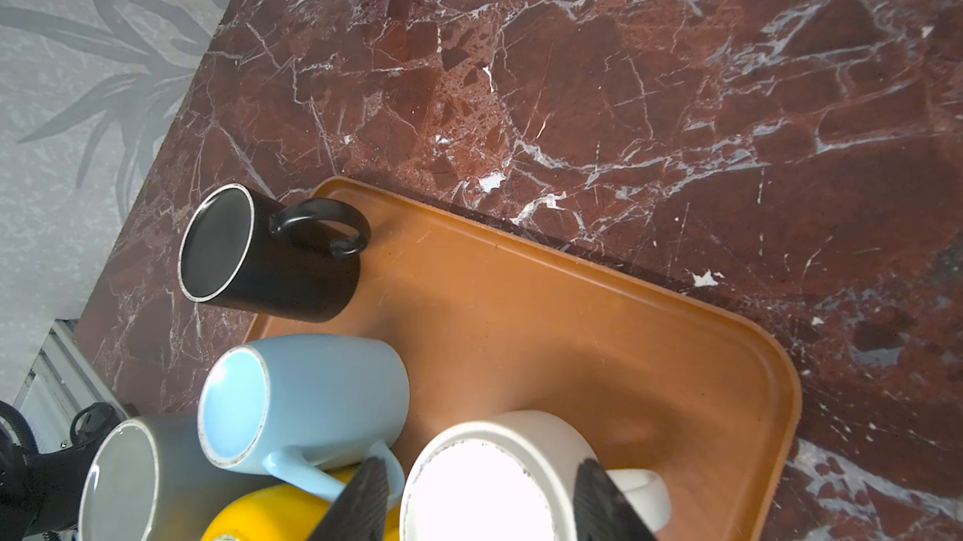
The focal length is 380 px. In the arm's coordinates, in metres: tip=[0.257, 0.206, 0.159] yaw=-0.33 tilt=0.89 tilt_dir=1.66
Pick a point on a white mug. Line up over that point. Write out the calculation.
White mug: at (535, 437)
Where the gripper would land: (560, 438)
Error right in the image ≈ -0.008 m
Error up in the image ≈ 0.002 m
Image right, in the arm's axes = (cos(yaw), sin(yaw)) = (cos(-0.33), sin(-0.33)) = (0.946, -0.324)
Image up, in the arm's axes = (-sin(yaw), cos(yaw)) = (0.324, 0.946)
Move = error right × image right + error up × image up = -0.008 × (0.946, -0.324) + 0.002 × (0.324, 0.946) = (-0.007, 0.004) m
Goal = tip + move = (0.257, 0.206) + (-0.007, 0.004) = (0.250, 0.210) m
Length of the move = √((-0.007)² + 0.004²) = 0.008 m
Lined up before the move (within 0.02 m)? 0.008 < 0.02, so yes
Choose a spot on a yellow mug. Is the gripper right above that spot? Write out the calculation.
Yellow mug: at (259, 530)
Where the gripper would land: (560, 438)
Error right in the image ≈ -0.139 m
Error up in the image ≈ -0.040 m
Image right, in the arm's axes = (cos(yaw), sin(yaw)) = (cos(-0.33), sin(-0.33)) = (0.946, -0.324)
Image up, in the arm's axes = (-sin(yaw), cos(yaw)) = (0.324, 0.946)
Move = error right × image right + error up × image up = -0.139 × (0.946, -0.324) + (-0.040) × (0.324, 0.946) = (-0.144, 0.007) m
Goal = tip + move = (0.257, 0.206) + (-0.144, 0.007) = (0.113, 0.213) m
Length of the move = √((-0.144)² + 0.007²) = 0.144 m
Lined up (within 0.02 m)? 0.144 ≥ 0.02, so no
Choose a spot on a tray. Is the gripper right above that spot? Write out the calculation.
Tray: at (513, 328)
Where the gripper would land: (560, 438)
Error right in the image ≈ -0.041 m
Error up in the image ≈ 0.057 m
Image right, in the arm's axes = (cos(yaw), sin(yaw)) = (cos(-0.33), sin(-0.33)) = (0.946, -0.324)
Image up, in the arm's axes = (-sin(yaw), cos(yaw)) = (0.324, 0.946)
Move = error right × image right + error up × image up = -0.041 × (0.946, -0.324) + 0.057 × (0.324, 0.946) = (-0.020, 0.067) m
Goal = tip + move = (0.257, 0.206) + (-0.020, 0.067) = (0.237, 0.273) m
Length of the move = √((-0.020)² + 0.067²) = 0.070 m
Lined up (within 0.02 m)? 0.070 ≥ 0.02, so no
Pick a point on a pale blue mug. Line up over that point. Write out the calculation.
Pale blue mug: at (304, 404)
Where the gripper would land: (560, 438)
Error right in the image ≈ -0.129 m
Error up in the image ≈ 0.014 m
Image right, in the arm's axes = (cos(yaw), sin(yaw)) = (cos(-0.33), sin(-0.33)) = (0.946, -0.324)
Image up, in the arm's axes = (-sin(yaw), cos(yaw)) = (0.324, 0.946)
Move = error right × image right + error up × image up = -0.129 × (0.946, -0.324) + 0.014 × (0.324, 0.946) = (-0.117, 0.055) m
Goal = tip + move = (0.257, 0.206) + (-0.117, 0.055) = (0.140, 0.261) m
Length of the move = √((-0.117)² + 0.055²) = 0.129 m
Lined up before the move (within 0.02 m)? 0.129 ≥ 0.02, so no
